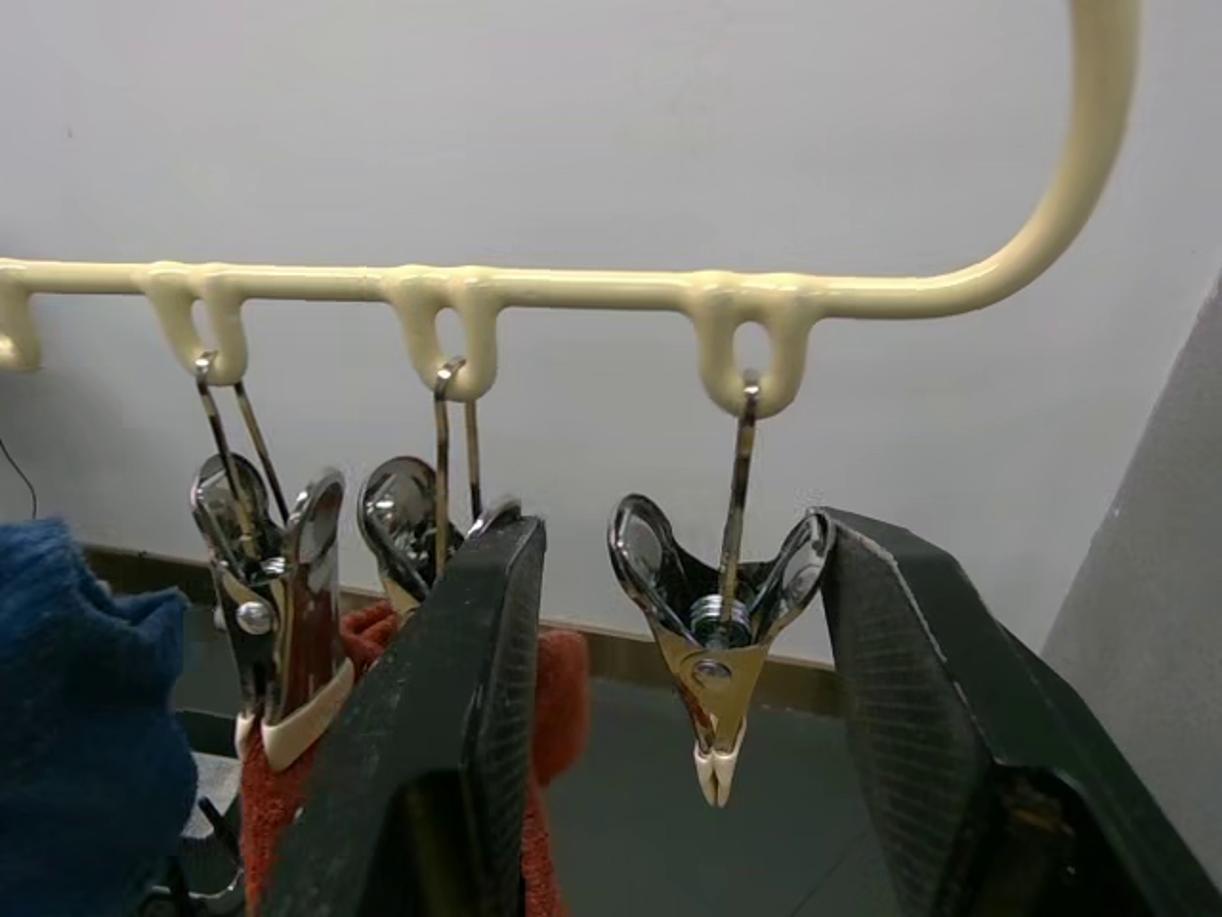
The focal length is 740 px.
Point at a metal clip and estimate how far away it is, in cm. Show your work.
Location: (715, 619)
Edges: (651, 627), (825, 557)
Apparent size = sqrt((825 - 651)^2 + (627 - 557)^2) = 188 px
Real size: about 2.6 cm
Depth = focal length * real size / apparent size = 740 * 2.6 / 188 = 10.2 cm
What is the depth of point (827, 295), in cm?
10.3
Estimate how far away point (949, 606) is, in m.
0.072
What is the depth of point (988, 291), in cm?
9.8
